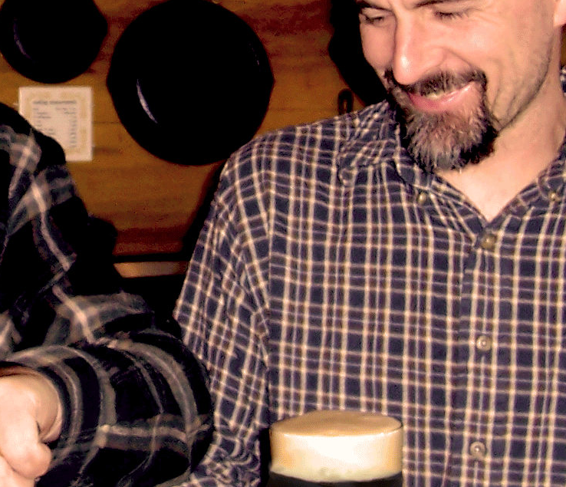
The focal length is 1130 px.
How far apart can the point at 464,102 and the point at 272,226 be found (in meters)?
0.29

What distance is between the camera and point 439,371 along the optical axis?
1435mm

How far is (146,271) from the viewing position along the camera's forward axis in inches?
107

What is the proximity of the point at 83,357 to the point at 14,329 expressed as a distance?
0.30 m

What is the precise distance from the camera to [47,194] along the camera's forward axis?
1.37m

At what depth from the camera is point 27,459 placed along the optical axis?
30.9 inches

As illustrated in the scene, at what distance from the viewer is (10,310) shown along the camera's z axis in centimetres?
133

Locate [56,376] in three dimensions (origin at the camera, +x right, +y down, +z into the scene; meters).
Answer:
(-0.20, 0.12, 0.99)

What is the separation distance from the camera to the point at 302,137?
1559 millimetres

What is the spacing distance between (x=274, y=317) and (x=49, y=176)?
0.34 m

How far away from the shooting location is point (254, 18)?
2878mm

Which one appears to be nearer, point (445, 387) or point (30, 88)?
point (445, 387)

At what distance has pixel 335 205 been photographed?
1.51 m

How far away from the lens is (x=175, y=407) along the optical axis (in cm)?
113

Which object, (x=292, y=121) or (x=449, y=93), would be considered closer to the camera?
(x=449, y=93)

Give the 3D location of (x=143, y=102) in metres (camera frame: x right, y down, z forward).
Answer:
(-0.34, -0.35, 2.77)

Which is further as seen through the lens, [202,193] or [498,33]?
[202,193]

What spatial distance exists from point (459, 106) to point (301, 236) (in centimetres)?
26

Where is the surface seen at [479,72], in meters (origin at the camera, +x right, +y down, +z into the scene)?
(0.24, -0.21, 1.42)

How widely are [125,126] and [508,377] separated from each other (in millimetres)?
1592

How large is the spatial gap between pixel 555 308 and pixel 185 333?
47 cm
